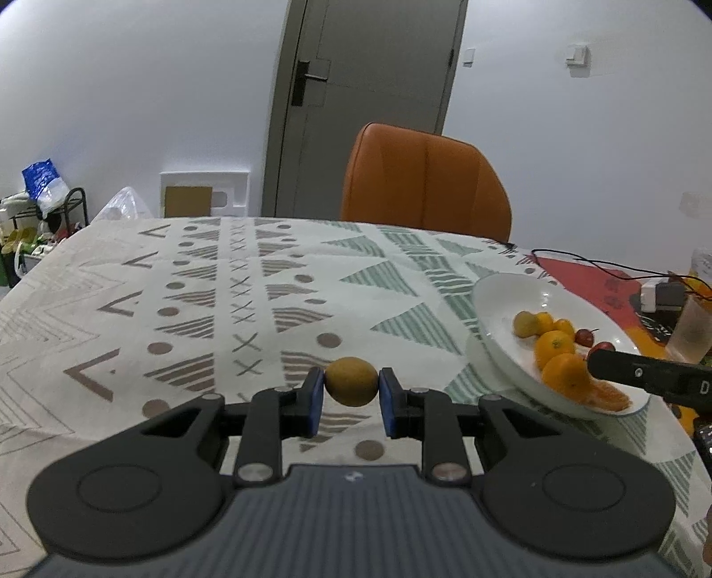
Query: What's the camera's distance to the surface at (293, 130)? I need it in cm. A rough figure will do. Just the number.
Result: 145
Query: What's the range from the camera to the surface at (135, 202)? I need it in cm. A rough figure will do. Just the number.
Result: 126
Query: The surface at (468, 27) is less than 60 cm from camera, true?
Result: no
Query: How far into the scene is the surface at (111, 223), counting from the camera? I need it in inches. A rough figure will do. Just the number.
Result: 15
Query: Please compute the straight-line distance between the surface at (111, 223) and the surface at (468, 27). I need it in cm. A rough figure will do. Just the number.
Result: 183
